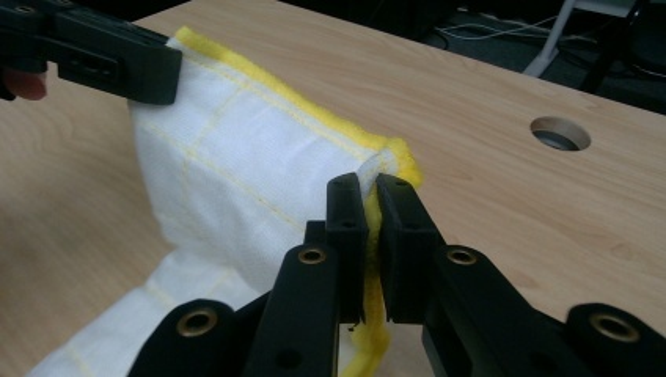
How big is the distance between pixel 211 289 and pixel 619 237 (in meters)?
0.27

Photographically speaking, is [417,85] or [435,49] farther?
[435,49]

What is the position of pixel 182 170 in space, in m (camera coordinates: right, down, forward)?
(-0.054, -0.006, 0.124)

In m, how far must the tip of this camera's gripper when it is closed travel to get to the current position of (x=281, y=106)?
0.04

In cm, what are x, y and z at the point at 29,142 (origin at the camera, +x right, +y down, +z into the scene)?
(-27.7, -4.2, 30.9)

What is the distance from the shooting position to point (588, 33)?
5.794 feet

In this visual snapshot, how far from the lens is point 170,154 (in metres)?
0.12

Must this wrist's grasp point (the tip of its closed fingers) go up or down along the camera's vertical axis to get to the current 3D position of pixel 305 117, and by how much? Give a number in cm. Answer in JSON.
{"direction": "up", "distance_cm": 3.1}

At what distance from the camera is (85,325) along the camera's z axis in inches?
7.68

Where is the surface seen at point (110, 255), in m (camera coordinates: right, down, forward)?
(-0.149, 0.045, 0.227)

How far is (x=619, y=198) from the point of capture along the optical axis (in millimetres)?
254

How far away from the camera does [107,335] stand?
0.607ft

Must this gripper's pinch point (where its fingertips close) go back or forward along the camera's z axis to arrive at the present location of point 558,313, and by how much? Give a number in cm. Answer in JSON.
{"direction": "forward", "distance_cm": 8.4}

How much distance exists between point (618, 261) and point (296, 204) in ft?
0.76

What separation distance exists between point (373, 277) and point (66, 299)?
21.4cm

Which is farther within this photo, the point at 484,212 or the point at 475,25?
the point at 475,25

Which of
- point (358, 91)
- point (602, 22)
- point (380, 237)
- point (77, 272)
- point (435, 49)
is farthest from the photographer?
point (602, 22)

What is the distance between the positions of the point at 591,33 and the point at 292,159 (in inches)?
89.67

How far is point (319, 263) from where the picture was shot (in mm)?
67

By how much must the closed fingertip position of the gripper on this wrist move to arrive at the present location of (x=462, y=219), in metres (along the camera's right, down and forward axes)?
(0.084, 0.016, 0.131)

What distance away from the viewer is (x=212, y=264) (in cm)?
20.0

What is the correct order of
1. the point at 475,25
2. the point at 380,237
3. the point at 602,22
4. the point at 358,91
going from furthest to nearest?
the point at 475,25, the point at 602,22, the point at 358,91, the point at 380,237

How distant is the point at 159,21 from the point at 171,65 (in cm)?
46.4

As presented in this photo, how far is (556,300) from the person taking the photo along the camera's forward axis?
20.1 centimetres

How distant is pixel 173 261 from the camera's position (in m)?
0.21

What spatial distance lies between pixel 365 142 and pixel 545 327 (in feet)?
0.21
